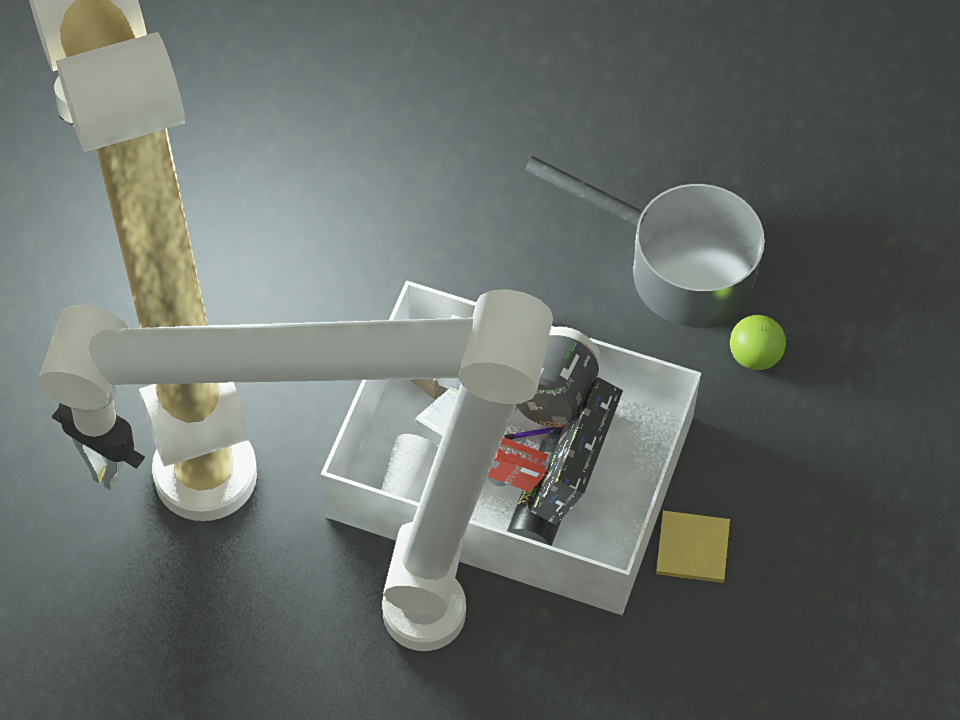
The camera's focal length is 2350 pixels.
The spot at pixel x=310, y=81 appears at a camera distance of 336 cm.
Going straight from the box at x=518, y=465 to the pot at x=683, y=247 covers 47 cm.
In the real scene, the spot at pixel x=310, y=81 and the tile at x=693, y=546 are separated by 90 cm, point to point.
